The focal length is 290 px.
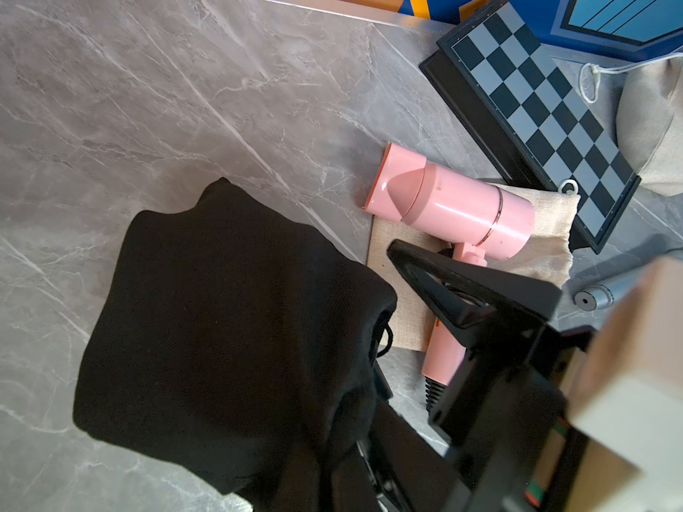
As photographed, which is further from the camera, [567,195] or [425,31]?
[425,31]

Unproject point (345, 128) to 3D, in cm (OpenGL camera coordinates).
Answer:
(0.3, 13.8, -33.0)

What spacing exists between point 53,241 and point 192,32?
0.233 meters

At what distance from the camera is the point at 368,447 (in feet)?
0.242

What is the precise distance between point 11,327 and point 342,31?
426 mm

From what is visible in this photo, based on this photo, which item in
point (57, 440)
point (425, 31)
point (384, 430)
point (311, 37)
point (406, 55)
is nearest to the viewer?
point (384, 430)

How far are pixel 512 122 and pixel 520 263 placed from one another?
168mm

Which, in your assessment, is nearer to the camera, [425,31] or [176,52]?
[176,52]

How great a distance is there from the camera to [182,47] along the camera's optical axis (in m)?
0.282

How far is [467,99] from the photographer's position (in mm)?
366

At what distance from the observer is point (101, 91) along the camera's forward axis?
25.1cm

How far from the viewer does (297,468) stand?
0.066 meters

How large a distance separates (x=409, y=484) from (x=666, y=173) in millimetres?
586

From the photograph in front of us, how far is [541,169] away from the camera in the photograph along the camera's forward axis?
37.0 cm

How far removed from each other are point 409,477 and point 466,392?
2.82 inches

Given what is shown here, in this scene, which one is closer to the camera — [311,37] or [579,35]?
[311,37]

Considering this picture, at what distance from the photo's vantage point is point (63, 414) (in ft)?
0.687

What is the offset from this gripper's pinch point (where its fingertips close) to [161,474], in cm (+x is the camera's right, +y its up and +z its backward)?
(-13.9, -11.5, -12.9)

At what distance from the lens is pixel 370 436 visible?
112 millimetres

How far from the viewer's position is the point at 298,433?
78mm

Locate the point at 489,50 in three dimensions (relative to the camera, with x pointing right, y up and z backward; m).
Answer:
(0.188, 0.247, -0.374)

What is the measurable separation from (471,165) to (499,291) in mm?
290

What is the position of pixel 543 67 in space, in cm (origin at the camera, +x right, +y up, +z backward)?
(27.5, 24.1, -40.4)

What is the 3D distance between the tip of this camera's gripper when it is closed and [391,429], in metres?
0.032

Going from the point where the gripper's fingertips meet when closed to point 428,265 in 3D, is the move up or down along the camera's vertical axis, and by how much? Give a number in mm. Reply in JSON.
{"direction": "up", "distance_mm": 45}

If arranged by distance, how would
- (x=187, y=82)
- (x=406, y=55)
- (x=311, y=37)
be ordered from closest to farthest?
(x=187, y=82) → (x=311, y=37) → (x=406, y=55)

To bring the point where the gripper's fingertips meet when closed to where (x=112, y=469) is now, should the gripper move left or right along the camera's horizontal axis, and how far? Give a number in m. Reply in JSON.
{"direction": "left", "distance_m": 0.173}
